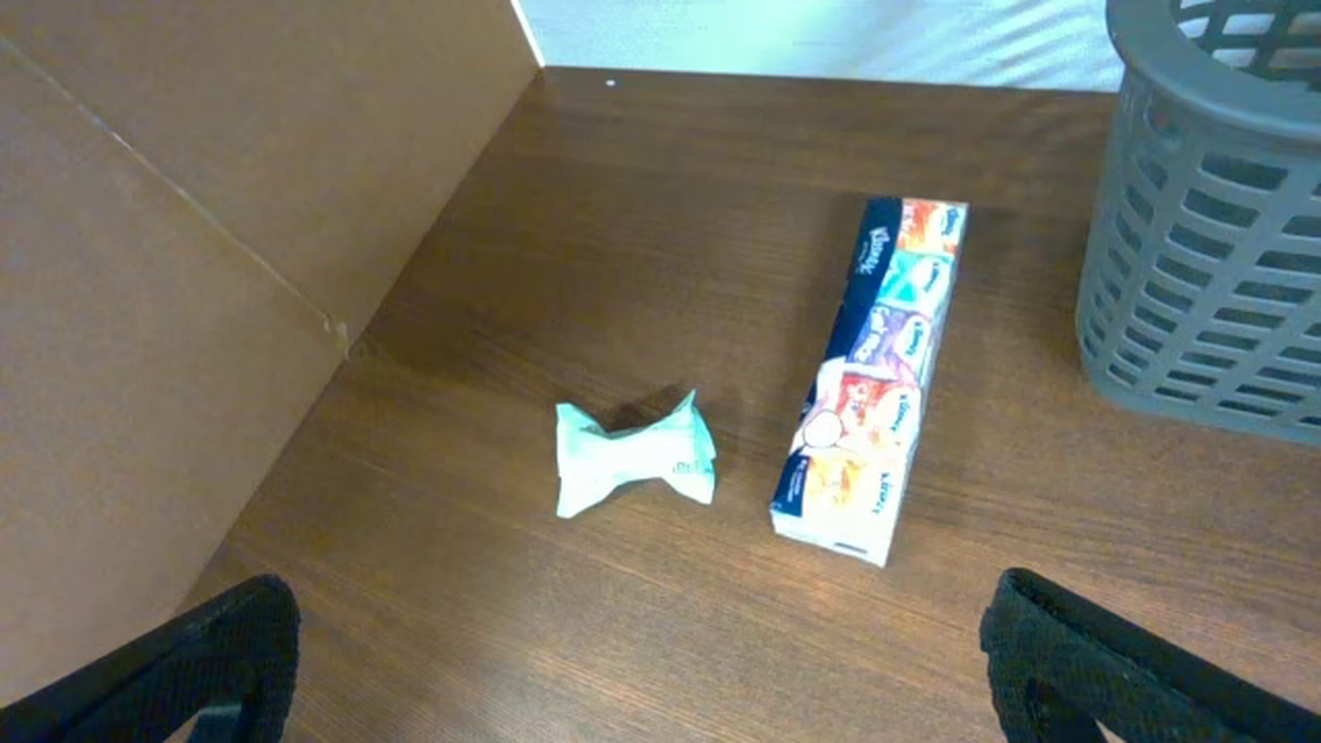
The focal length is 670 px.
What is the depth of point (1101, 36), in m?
0.54
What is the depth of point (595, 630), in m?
0.46
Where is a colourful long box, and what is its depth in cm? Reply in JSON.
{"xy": [859, 424], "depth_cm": 42.4}
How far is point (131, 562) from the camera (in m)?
0.52
